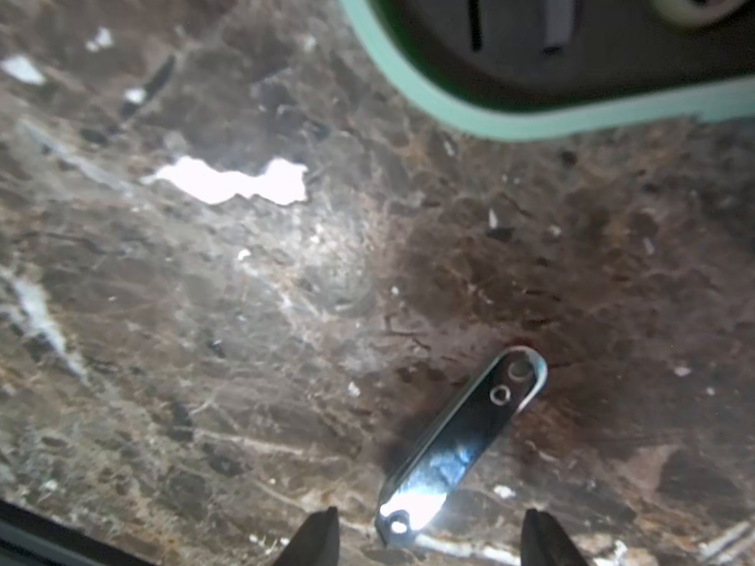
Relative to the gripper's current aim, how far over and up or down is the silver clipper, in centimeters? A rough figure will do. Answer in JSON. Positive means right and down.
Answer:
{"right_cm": 1, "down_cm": -2}
